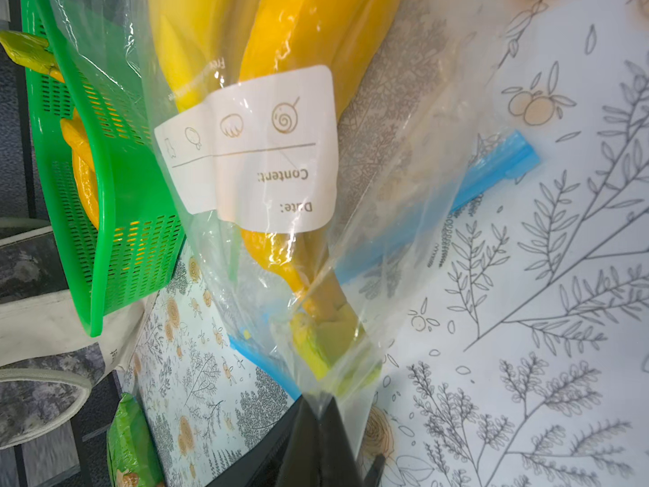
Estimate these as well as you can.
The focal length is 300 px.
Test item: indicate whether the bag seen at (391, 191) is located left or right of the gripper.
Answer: right
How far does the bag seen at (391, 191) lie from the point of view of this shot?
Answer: about 16.4cm
